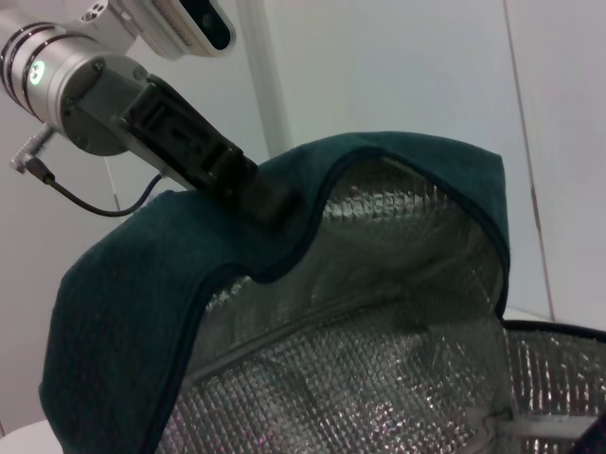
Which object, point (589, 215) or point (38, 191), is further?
point (38, 191)

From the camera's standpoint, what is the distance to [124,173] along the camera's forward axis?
1199 millimetres

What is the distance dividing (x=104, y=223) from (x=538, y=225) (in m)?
0.903

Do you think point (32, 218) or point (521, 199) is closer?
point (521, 199)

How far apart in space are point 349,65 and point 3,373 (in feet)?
2.993

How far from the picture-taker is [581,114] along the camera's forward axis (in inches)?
18.19

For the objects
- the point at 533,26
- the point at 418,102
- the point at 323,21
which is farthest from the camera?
the point at 323,21

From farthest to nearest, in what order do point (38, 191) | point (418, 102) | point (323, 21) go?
point (38, 191) → point (323, 21) → point (418, 102)

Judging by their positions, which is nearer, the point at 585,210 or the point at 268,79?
the point at 585,210

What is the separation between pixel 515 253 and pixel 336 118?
416 millimetres

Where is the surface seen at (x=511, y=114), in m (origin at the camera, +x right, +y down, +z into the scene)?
(0.187, -0.106, 0.534)

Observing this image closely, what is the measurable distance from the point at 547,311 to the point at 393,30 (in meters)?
0.368

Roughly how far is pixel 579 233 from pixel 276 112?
771 millimetres

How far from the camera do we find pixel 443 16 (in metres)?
0.597

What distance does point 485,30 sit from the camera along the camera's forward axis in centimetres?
54.1

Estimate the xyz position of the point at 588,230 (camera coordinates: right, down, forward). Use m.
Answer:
(0.237, 0.001, 0.492)

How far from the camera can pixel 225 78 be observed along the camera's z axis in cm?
121.1

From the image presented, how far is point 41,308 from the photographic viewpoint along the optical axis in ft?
3.830

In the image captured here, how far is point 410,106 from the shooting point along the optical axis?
0.695m

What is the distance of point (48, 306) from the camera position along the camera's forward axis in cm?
117.1

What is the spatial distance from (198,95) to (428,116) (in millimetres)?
669

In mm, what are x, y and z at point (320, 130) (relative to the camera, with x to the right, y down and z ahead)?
(19, -170, 981)

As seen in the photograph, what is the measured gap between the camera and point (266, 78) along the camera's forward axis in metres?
1.165
